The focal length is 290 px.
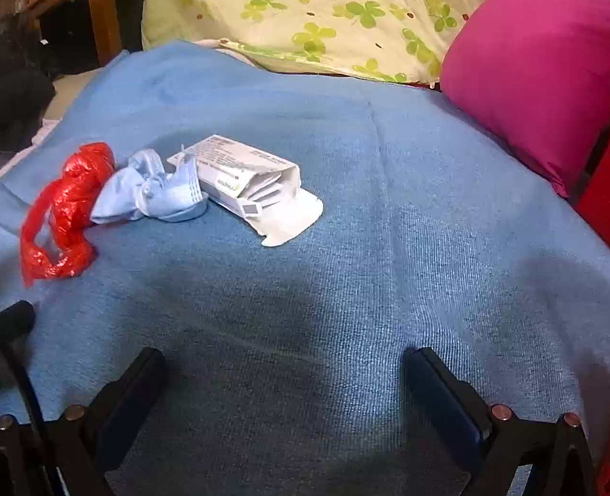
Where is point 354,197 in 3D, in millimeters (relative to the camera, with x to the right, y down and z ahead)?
(32, -32, 182)

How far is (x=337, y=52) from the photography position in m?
0.568

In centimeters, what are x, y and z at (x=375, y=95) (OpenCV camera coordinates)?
(10.7, -22.5, 38.2)

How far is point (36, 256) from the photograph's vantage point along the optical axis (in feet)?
0.405

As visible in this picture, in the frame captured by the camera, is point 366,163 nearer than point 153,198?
No

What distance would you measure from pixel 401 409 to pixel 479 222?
135mm

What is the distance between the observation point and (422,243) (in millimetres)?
154

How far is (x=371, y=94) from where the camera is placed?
1.250ft

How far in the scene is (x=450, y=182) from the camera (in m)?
0.203

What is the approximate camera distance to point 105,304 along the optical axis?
0.125 m

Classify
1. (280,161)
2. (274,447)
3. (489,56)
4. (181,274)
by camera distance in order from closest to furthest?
(274,447)
(181,274)
(280,161)
(489,56)

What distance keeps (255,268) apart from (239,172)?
5.4 cm

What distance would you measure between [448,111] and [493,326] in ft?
1.313

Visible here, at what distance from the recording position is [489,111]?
30.8cm

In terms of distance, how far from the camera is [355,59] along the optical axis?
56.9 cm

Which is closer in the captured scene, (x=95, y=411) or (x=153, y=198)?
(x=95, y=411)

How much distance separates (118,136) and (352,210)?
0.998 feet

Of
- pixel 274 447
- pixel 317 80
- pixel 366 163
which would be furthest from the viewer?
pixel 317 80

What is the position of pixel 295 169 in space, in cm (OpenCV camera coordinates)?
(-0.5, -4.5, 16.4)

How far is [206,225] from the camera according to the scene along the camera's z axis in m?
0.165

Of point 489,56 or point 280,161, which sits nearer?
point 280,161

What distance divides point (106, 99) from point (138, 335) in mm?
483

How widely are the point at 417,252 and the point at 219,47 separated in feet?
1.863
